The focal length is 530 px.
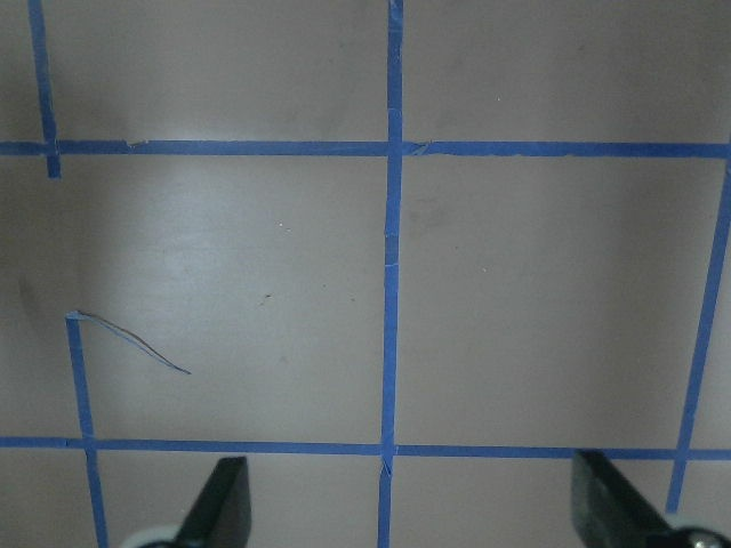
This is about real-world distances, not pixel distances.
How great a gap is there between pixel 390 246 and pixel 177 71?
0.191 metres

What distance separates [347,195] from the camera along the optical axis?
38.4 centimetres

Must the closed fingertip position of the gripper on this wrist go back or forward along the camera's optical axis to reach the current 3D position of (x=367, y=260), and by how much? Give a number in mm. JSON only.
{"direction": "forward", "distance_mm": 236}

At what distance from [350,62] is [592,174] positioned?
0.612 feet

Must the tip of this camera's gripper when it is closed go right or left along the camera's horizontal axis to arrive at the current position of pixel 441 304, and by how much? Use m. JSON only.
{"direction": "right", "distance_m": 0.044}

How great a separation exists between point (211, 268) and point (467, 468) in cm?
26.2

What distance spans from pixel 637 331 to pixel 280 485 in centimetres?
31.3

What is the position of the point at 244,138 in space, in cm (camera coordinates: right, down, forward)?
(-8.7, -9.6, 37.5)

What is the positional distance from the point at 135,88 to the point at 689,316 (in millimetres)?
437

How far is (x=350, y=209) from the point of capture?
0.386 metres

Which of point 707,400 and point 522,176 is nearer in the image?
point 522,176

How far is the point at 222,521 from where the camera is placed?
11.8cm

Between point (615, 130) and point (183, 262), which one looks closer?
point (615, 130)

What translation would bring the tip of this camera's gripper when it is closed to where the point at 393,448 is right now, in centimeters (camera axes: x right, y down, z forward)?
(0.9, 8.5, 27.5)

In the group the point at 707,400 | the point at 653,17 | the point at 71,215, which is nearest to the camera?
the point at 653,17

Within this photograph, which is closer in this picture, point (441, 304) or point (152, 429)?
point (441, 304)

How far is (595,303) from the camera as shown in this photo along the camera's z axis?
1.313 feet

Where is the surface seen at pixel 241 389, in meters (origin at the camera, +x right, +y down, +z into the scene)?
(-0.101, 0.093, 0.425)

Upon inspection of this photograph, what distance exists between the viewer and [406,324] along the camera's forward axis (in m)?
0.408

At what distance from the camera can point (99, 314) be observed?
1.350ft

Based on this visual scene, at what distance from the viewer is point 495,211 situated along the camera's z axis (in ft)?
1.261

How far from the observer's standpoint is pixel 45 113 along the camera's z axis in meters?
0.374

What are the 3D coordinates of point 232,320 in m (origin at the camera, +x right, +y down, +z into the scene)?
(-0.105, 0.036, 0.410)

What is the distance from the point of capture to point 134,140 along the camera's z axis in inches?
14.86

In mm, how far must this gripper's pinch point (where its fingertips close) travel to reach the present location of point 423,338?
252

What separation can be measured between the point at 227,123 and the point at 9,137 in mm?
159

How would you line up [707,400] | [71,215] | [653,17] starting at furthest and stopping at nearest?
[707,400]
[71,215]
[653,17]
